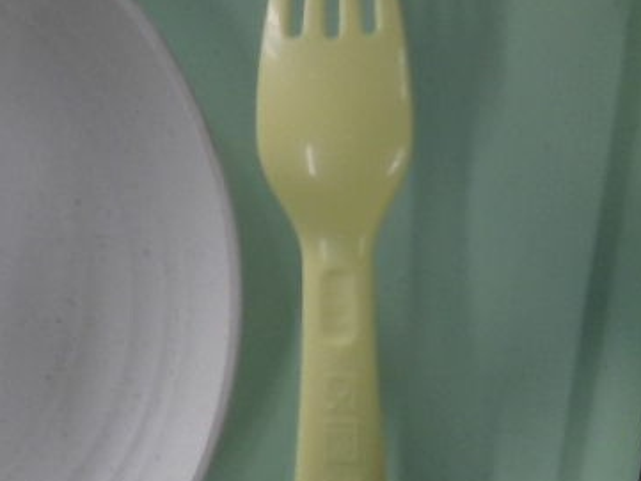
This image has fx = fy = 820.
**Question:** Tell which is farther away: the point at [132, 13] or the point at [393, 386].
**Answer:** point at [393, 386]

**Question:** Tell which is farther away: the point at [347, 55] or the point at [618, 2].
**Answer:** point at [618, 2]

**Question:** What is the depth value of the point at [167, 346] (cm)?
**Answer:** 19.1

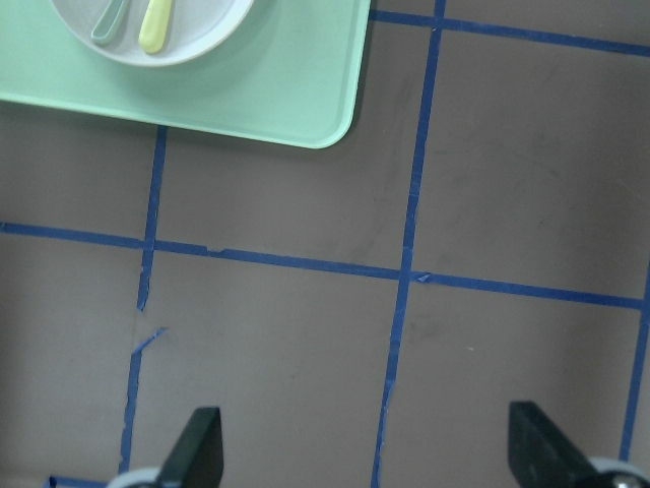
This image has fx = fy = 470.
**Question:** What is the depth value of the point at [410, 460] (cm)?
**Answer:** 45.8

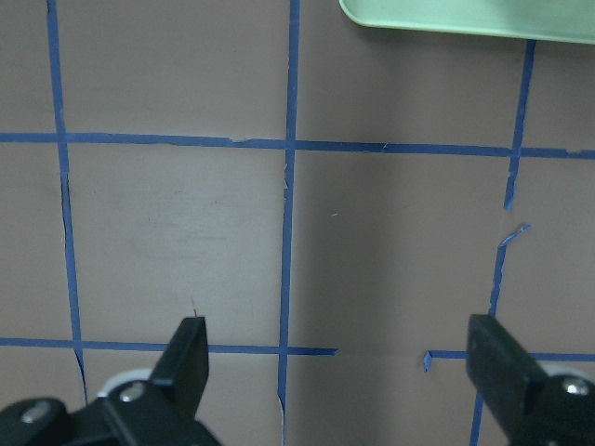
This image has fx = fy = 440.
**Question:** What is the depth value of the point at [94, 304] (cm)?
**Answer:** 49.0

